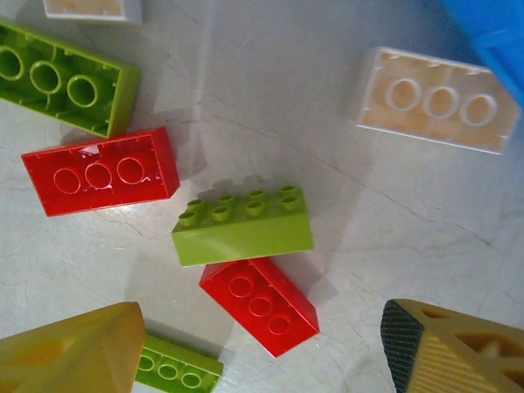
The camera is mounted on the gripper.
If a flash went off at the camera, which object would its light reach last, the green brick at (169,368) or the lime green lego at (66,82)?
the green brick
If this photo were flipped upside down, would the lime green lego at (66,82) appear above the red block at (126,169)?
no
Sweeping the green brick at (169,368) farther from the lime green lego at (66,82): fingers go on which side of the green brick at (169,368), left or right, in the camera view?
left
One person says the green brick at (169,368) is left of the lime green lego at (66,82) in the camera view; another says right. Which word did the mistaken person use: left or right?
left
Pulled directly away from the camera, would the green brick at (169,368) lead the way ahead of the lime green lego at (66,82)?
yes
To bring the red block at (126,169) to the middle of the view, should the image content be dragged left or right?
right
